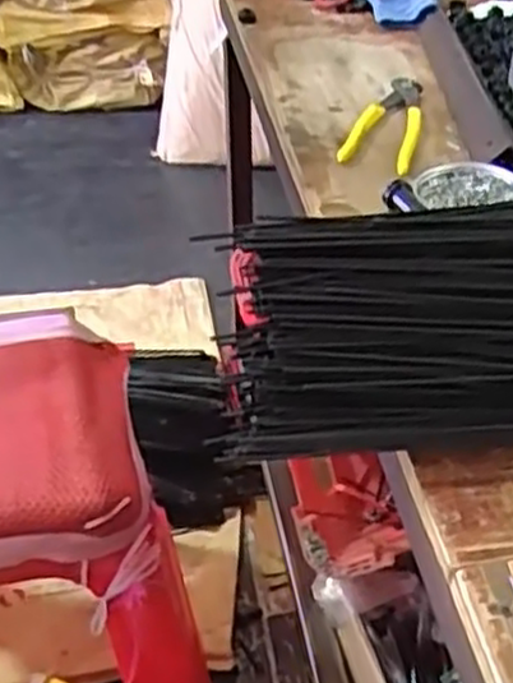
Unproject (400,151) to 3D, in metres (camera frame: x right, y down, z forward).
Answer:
(0.122, -0.159, 0.758)

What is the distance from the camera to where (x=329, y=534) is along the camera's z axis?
40.73 inches

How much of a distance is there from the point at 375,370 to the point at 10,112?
194.7 centimetres

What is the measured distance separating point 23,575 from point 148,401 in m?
0.557

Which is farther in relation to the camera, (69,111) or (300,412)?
(69,111)

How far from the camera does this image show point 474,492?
0.483 metres

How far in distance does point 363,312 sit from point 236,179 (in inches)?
32.36

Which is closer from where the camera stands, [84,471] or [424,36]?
[84,471]

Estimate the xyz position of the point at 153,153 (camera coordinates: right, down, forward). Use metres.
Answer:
(-0.227, -0.426, 2.144)

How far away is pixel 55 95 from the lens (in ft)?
7.508

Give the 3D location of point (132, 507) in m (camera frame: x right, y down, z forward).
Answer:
(-0.113, 0.155, 0.854)

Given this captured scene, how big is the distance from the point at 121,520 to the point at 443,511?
1.426 ft

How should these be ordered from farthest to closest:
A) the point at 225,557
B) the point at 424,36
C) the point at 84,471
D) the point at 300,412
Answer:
the point at 225,557
the point at 424,36
the point at 84,471
the point at 300,412

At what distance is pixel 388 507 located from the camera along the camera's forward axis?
1.294 m

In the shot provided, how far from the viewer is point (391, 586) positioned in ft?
3.354

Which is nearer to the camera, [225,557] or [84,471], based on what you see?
[84,471]

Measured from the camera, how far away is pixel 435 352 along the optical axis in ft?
1.579

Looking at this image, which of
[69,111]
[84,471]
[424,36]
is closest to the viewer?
[84,471]

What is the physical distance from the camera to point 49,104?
2308 millimetres

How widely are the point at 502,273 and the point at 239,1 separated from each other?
2.210ft

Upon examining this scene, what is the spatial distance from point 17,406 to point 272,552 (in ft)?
1.826

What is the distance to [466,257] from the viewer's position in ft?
1.643

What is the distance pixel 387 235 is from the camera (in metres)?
0.512
